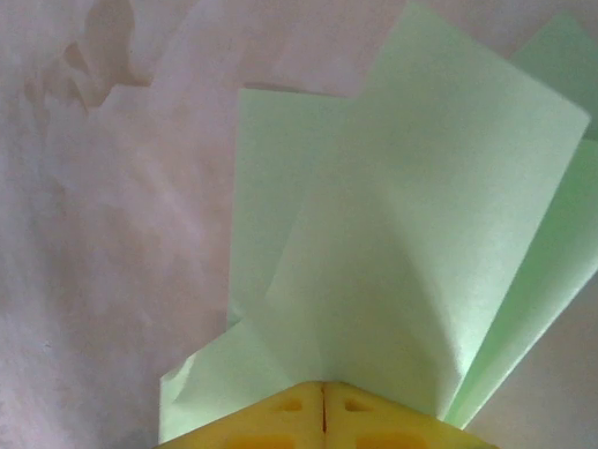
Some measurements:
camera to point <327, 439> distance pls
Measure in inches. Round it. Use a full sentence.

Point <327, 439> appears at a camera distance of 3 inches.

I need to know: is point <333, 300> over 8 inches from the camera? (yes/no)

No

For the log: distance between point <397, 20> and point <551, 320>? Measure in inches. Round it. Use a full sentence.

The distance of point <397, 20> from point <551, 320> is about 2 inches.

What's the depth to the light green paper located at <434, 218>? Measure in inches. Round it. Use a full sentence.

Looking through the camera, the light green paper located at <434, 218> is about 3 inches away.

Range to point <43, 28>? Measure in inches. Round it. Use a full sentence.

Point <43, 28> appears at a camera distance of 6 inches.

